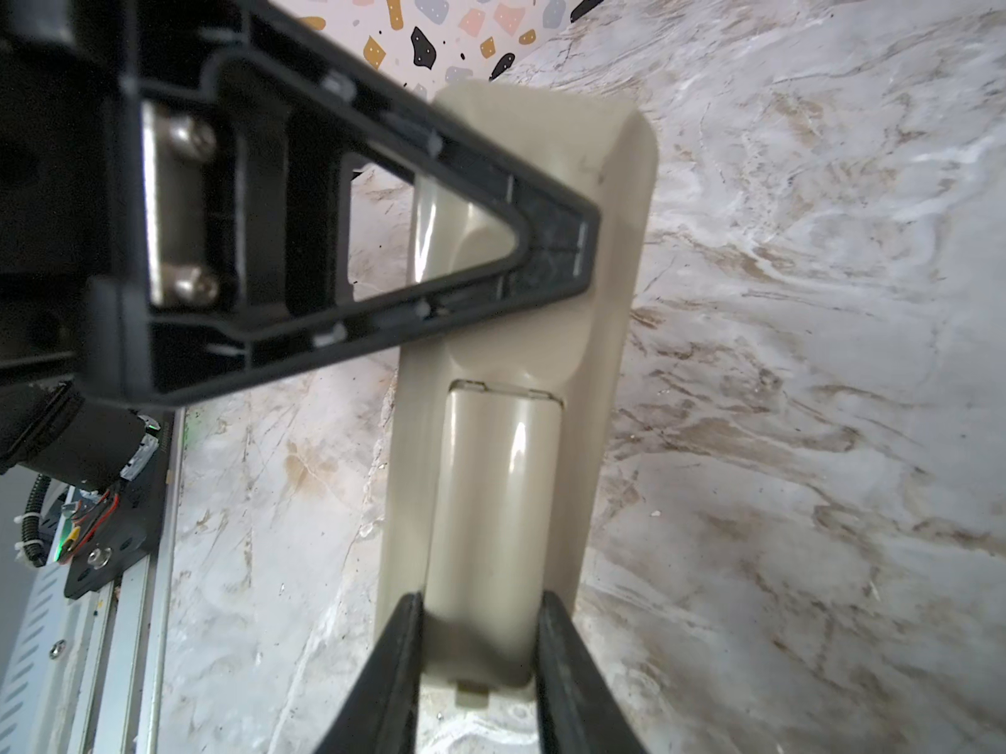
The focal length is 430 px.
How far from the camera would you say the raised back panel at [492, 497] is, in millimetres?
85 millimetres
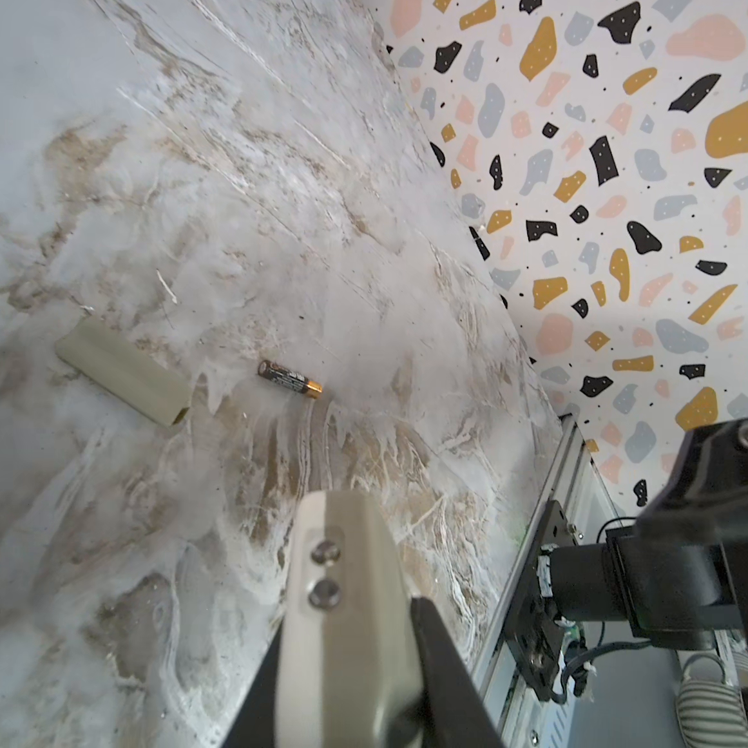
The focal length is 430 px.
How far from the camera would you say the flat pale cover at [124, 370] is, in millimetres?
199 millimetres
